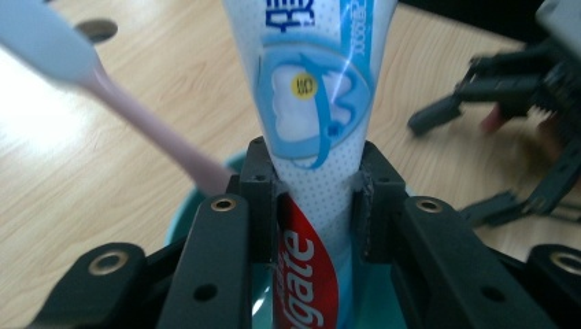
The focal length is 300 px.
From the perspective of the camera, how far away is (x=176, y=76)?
28.2 cm

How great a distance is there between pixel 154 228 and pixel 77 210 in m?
0.056

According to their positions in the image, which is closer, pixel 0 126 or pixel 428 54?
pixel 0 126

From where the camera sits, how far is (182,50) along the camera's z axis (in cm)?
30.4

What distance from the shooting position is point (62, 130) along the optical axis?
0.785ft

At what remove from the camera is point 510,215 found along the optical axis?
0.610ft

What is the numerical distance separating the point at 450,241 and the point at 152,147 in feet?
0.739

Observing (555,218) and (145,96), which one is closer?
(555,218)

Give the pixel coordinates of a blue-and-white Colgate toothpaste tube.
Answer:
(313,137)

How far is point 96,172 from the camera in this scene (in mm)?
219

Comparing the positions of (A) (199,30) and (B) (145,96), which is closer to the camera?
(B) (145,96)

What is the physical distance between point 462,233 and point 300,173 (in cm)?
4.0

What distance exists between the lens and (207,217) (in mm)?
69

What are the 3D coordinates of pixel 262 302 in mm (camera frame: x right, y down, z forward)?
(-16, 78, 169)

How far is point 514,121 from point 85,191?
361 mm

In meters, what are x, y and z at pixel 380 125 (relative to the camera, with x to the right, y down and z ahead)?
(0.077, -0.034, 0.257)

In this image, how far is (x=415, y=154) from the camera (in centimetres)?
24.2

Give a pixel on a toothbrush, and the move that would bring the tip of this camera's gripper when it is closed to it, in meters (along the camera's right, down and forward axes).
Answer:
[89, 74], offset (-0.056, -0.018, -0.033)

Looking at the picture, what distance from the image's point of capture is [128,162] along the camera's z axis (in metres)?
0.225
